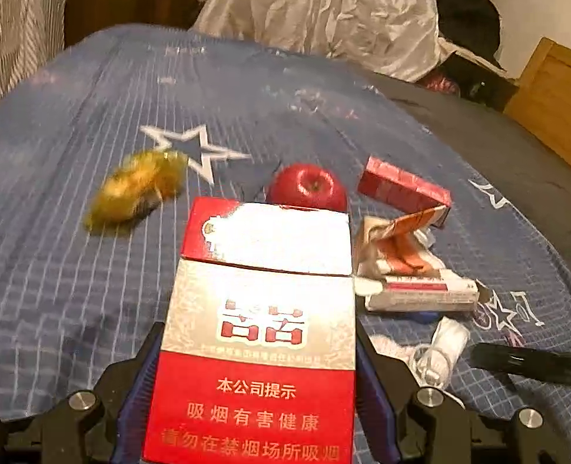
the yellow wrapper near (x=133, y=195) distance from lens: 11.0 in
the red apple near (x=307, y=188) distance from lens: 13.0 in
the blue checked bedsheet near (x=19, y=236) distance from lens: 9.4 in
